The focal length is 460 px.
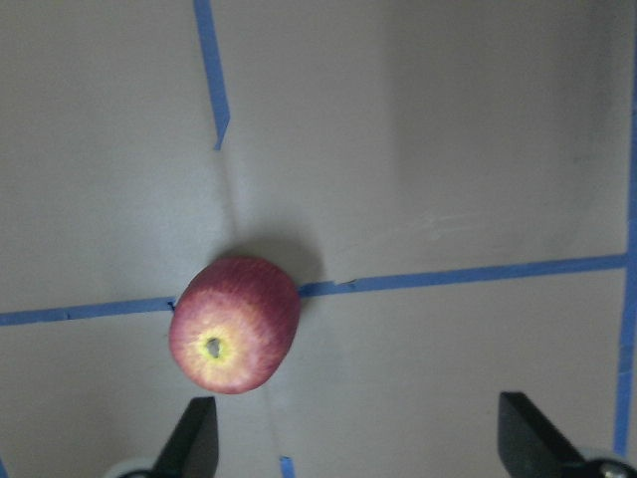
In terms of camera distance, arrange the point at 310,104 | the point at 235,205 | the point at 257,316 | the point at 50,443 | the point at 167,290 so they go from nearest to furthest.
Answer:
the point at 257,316, the point at 310,104, the point at 235,205, the point at 167,290, the point at 50,443

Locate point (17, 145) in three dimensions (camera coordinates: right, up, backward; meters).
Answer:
(-0.193, 0.059, -0.293)

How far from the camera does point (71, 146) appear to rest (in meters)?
0.291

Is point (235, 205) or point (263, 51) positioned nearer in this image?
point (263, 51)

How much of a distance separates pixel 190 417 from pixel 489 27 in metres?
0.245

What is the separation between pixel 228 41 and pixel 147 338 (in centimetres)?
20.7

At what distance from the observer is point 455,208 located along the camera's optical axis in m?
0.287

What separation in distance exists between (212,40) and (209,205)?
98 mm

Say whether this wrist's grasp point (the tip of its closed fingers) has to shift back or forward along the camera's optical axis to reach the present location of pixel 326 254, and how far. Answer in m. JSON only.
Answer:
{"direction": "forward", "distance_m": 0.142}

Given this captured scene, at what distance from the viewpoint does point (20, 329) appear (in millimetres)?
335

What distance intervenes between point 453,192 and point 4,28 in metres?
0.286

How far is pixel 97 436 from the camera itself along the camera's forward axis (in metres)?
0.361

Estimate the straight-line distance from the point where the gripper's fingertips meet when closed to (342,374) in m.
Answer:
0.173

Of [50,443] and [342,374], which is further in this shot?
[50,443]

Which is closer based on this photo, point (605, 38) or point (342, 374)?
point (605, 38)

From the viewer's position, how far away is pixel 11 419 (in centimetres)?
36.1

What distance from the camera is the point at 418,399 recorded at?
33.1cm

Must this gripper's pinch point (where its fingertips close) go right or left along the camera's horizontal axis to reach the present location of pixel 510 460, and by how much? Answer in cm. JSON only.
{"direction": "right", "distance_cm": 4.4}

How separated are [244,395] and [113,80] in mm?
230

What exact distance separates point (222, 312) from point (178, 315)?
1.04 inches

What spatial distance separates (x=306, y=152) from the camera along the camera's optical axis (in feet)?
0.926

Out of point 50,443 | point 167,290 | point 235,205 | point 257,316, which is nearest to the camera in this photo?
point 257,316

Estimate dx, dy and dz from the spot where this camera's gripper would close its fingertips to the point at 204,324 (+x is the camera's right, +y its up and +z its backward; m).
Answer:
(-0.075, 0.011, -0.093)

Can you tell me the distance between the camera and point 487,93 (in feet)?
0.870

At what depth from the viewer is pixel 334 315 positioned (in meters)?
0.315

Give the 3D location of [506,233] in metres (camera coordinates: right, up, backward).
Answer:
(0.116, 0.003, -0.290)

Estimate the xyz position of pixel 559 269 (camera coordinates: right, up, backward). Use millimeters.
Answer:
(152, -19, -295)
